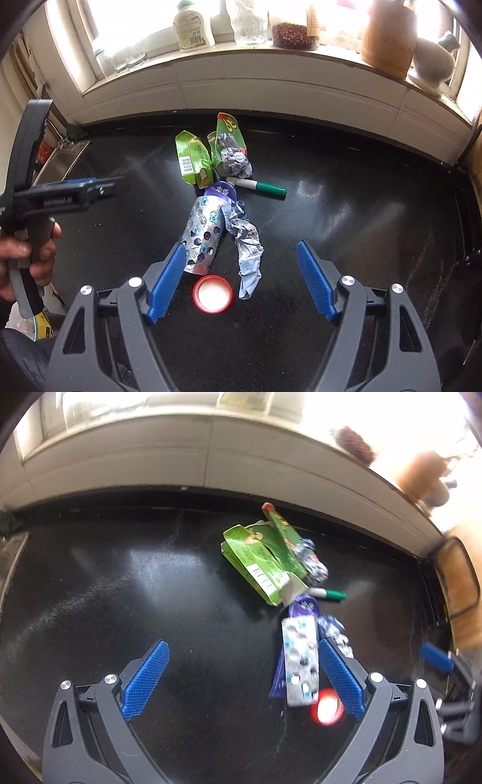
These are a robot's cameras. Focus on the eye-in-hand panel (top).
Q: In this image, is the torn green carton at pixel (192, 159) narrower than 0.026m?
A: no
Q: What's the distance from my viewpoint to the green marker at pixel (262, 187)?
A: approx. 0.287m
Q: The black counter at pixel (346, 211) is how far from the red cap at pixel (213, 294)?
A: approx. 0.232m
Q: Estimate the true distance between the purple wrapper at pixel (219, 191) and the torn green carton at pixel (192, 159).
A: approx. 0.070m
